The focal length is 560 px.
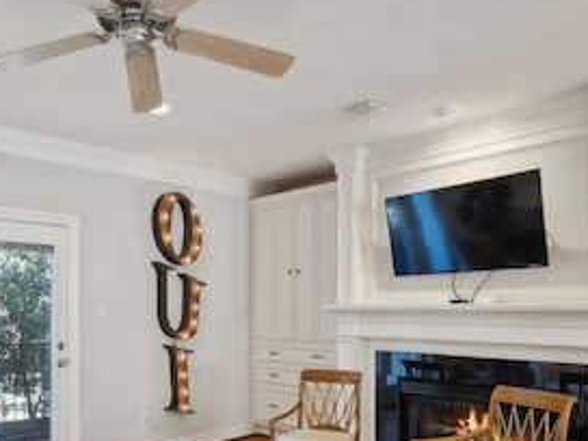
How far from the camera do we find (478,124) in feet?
14.0

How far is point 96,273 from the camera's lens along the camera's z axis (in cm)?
426

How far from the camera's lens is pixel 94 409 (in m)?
4.09

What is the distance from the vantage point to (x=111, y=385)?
4.24 meters

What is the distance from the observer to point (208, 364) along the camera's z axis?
5.06 metres

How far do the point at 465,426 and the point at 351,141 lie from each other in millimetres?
2235

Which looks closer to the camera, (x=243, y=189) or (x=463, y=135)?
(x=463, y=135)

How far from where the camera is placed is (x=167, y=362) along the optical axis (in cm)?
469

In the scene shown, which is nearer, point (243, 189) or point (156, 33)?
point (156, 33)

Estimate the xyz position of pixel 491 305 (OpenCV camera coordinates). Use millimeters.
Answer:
(1194, 575, 3812)

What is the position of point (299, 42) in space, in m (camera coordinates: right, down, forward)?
(-0.02, -0.82, 2.90)

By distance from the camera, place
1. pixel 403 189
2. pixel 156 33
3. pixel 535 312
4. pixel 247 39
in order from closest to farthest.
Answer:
1. pixel 156 33
2. pixel 247 39
3. pixel 535 312
4. pixel 403 189

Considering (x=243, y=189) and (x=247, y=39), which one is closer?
(x=247, y=39)

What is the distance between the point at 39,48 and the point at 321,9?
3.92 feet

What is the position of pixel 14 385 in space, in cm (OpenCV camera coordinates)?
(-204, 119, 363)

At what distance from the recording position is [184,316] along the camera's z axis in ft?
15.9

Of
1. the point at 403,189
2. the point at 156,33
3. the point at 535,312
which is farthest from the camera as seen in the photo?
the point at 403,189

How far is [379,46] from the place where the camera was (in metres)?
3.03

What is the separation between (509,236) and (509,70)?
3.45ft

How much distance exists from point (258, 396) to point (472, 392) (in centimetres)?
216

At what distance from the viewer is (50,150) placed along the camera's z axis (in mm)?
4059

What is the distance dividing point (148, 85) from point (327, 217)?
301 centimetres

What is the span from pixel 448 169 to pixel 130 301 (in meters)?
2.62
